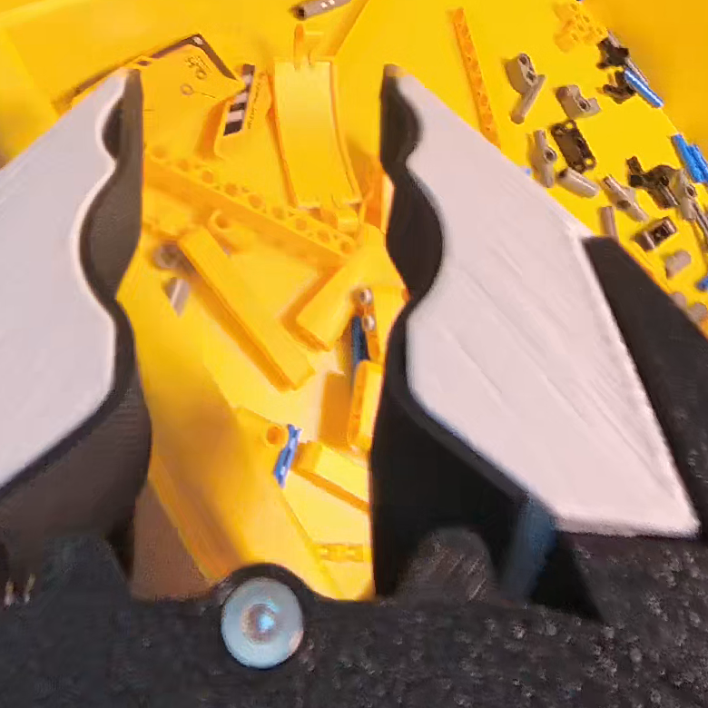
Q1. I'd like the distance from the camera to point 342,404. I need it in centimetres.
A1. Around 23.2cm.

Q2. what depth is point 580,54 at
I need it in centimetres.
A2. Around 31.4cm.

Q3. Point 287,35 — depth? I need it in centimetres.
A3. Around 24.3cm.

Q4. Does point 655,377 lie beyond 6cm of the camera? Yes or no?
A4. Yes.

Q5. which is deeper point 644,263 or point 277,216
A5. Point 644,263.

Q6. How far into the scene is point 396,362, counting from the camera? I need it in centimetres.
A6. Around 8.0cm.

